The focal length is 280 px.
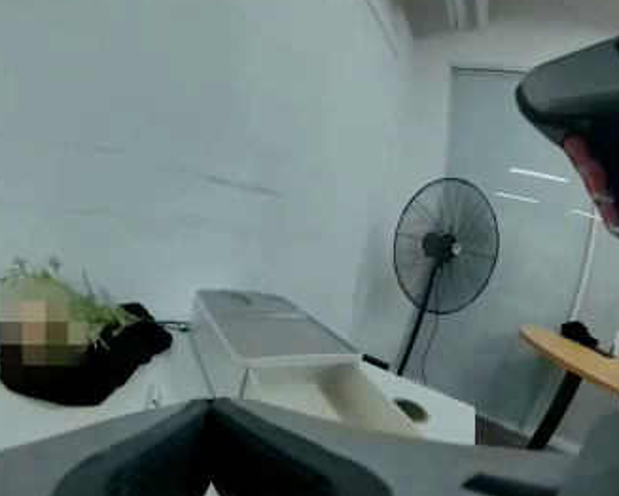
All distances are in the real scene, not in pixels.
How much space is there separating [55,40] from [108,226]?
0.32 metres

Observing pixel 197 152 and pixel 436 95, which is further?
pixel 436 95

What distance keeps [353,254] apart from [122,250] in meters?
1.26

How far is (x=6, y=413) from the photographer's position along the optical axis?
155 mm

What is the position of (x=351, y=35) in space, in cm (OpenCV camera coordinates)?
(23.7, -90.2, 113.2)

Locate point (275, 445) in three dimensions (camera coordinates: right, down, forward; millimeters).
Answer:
(-6, 53, 68)

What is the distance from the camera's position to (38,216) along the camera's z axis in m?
0.29

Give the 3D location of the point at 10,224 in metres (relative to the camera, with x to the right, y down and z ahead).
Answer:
(-0.402, -0.040, 0.249)

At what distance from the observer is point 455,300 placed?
1931 mm

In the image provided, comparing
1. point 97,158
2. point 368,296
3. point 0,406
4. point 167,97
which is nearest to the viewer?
point 0,406

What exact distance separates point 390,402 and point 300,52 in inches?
36.32

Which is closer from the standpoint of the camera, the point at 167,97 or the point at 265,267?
the point at 167,97

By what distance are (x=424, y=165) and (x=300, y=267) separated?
5.383 feet

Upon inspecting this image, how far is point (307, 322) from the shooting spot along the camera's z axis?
49.8 cm

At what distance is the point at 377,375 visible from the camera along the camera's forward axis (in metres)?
0.55

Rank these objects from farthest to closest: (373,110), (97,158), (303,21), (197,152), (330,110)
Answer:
(373,110)
(330,110)
(303,21)
(197,152)
(97,158)

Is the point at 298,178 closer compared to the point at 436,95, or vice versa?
the point at 298,178

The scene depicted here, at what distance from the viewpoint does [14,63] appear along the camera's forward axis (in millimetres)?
209

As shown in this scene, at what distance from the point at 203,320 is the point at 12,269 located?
1.003ft

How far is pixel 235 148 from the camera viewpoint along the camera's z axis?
2.108 feet

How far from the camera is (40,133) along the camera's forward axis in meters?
0.27

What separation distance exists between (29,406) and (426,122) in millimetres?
2626

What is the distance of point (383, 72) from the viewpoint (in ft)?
5.12
